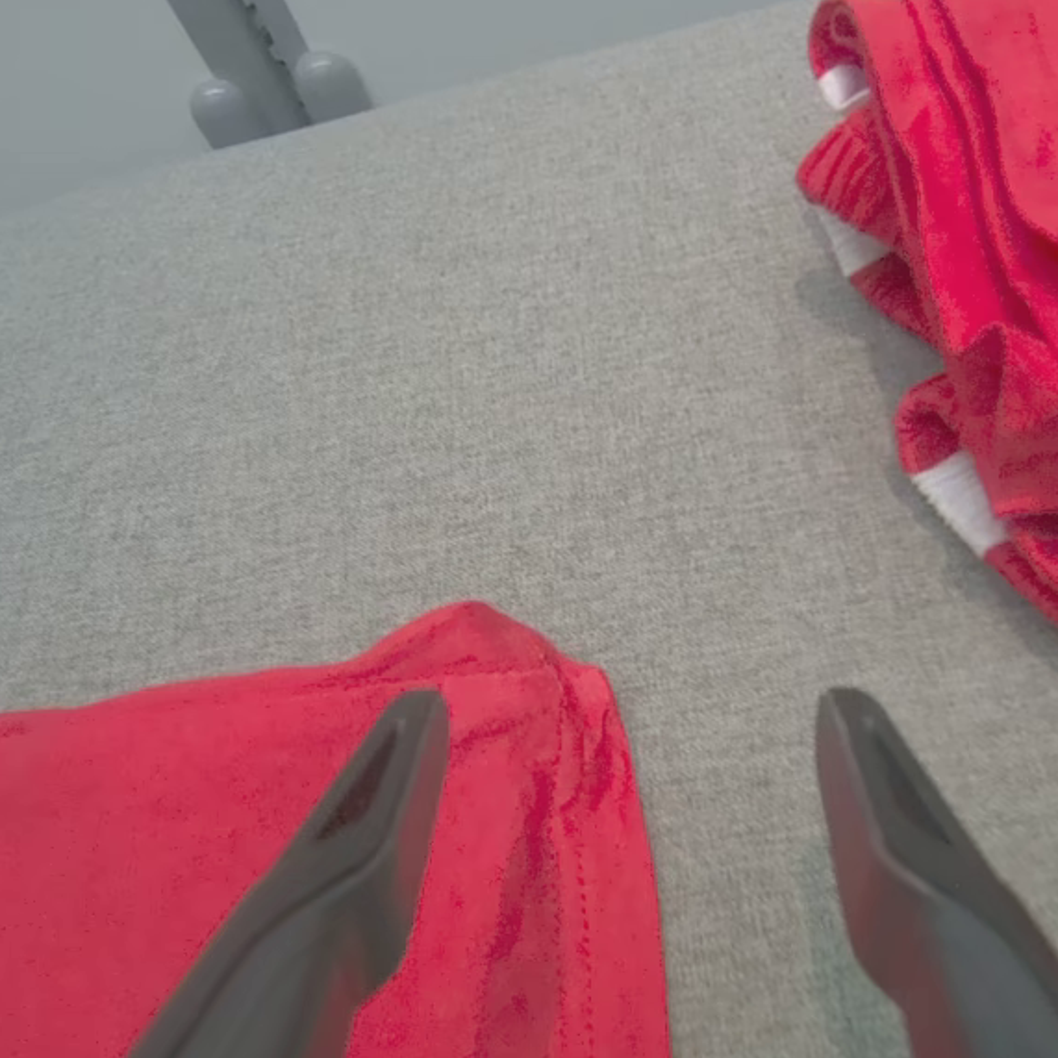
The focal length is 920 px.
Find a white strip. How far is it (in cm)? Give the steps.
Position in the image: (947, 480)
Edges: (939, 464), (982, 552)
Apparent size = √((982 - 939)² + (552 - 464)²) = 98 px
True size ≈ 1.8 cm
Distance = focal length × true size / apparent size = 920 × 1.8 / 98 = 16.9 cm
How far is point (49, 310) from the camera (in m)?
0.272
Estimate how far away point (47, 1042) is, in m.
0.153
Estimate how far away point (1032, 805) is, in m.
0.145
